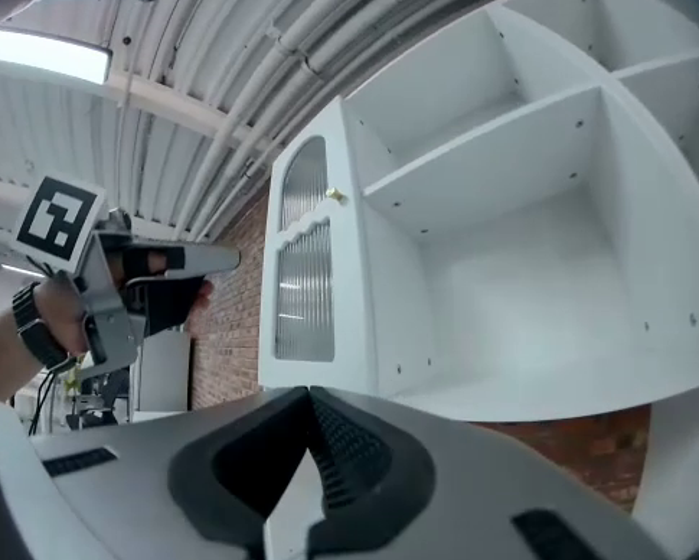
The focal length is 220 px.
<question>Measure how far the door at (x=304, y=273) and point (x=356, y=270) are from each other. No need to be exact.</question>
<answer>6 inches or so.</answer>
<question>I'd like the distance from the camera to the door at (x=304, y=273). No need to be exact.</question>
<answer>It's roughly 16 inches from the lens.</answer>
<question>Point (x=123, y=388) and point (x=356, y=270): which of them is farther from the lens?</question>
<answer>Point (x=123, y=388) lies farther out.</answer>
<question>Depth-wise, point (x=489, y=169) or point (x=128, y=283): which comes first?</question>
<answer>Point (x=128, y=283), I think.</answer>
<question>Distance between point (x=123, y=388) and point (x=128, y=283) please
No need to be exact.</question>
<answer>124 inches</answer>
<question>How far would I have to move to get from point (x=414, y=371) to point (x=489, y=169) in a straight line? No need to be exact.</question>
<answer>About 13 inches.</answer>
